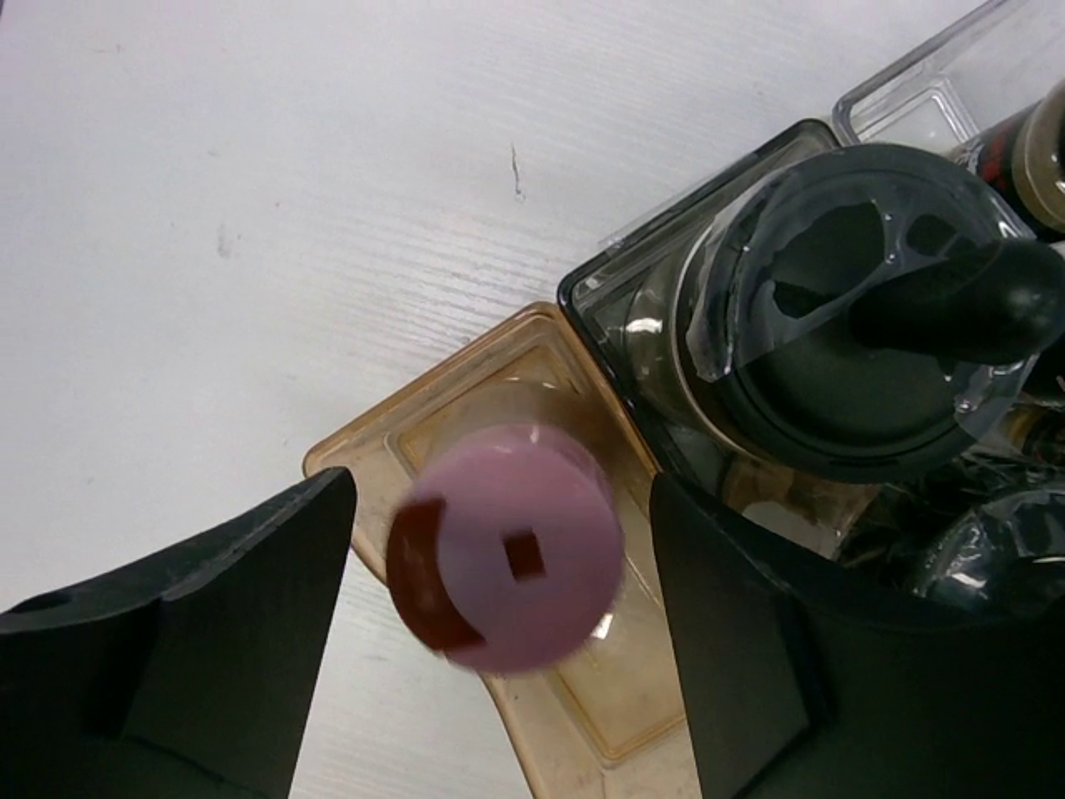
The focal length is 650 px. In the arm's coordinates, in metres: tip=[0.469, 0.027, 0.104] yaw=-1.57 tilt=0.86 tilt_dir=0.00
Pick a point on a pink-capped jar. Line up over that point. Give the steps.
Pink-capped jar: pixel (506, 546)
Where the gripper would land: (501, 484)
Offset right in the picture: about 0.002 m
Offset up in the picture: about -0.007 m
Picture right, in the arm's axes = (cos(yaw), sin(yaw)) = (cos(-1.57), sin(-1.57)) = (0.001, -1.000)
Picture up, in the arm's axes = (-sin(yaw), cos(yaw)) = (1.000, 0.001)
Move = offset right * picture right + offset up * picture up = 0.002 * (0.001, -1.000) + (-0.007) * (1.000, 0.001) = (-0.007, -0.002) m
New position = tip + move = (0.469, 0.027) + (-0.007, -0.002) = (0.462, 0.025) m
Length of the move = sqrt((-0.007)^2 + (-0.002)^2) = 0.007 m
Lined up to begin with (within 0.02 m)? 0.007 < 0.02, so yes
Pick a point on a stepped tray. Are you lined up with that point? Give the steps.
Stepped tray: pixel (583, 699)
Where the gripper would land: (501, 484)
Offset right in the picture: about 0.026 m
Offset up in the picture: about -0.091 m
Picture right, in the arm's axes = (cos(yaw), sin(yaw)) = (cos(-1.57), sin(-1.57)) = (0.001, -1.000)
Picture up, in the arm's axes = (-sin(yaw), cos(yaw)) = (1.000, 0.001)
Move = offset right * picture right + offset up * picture up = 0.026 * (0.001, -1.000) + (-0.091) * (1.000, 0.001) = (-0.091, -0.026) m
New position = tip + move = (0.469, 0.027) + (-0.091, -0.026) = (0.378, 0.001) m
Length of the move = sqrt((-0.091)^2 + (-0.026)^2) = 0.095 m
Lined up (within 0.02 m)? 0.095 >= 0.02, so no
